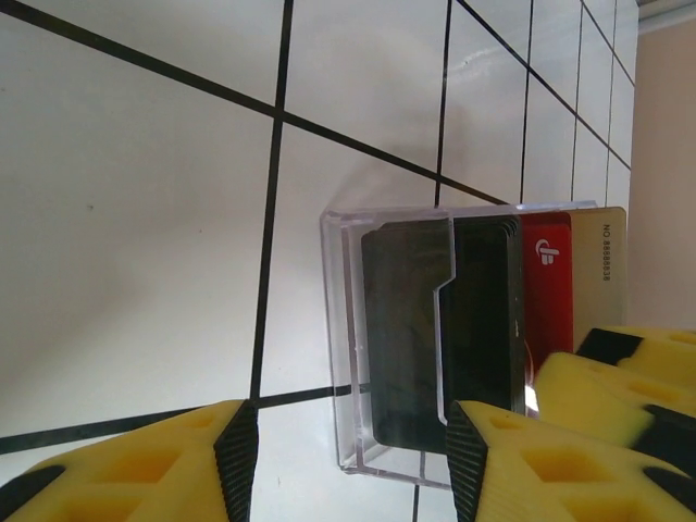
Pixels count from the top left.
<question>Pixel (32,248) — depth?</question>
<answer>about 0.101 meters</answer>
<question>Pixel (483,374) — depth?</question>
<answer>about 0.153 meters</answer>
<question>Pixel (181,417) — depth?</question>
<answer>about 0.081 meters</answer>
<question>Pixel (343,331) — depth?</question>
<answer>about 0.174 meters</answer>
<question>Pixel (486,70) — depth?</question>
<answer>about 0.253 meters</answer>
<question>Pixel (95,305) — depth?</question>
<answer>about 0.111 meters</answer>
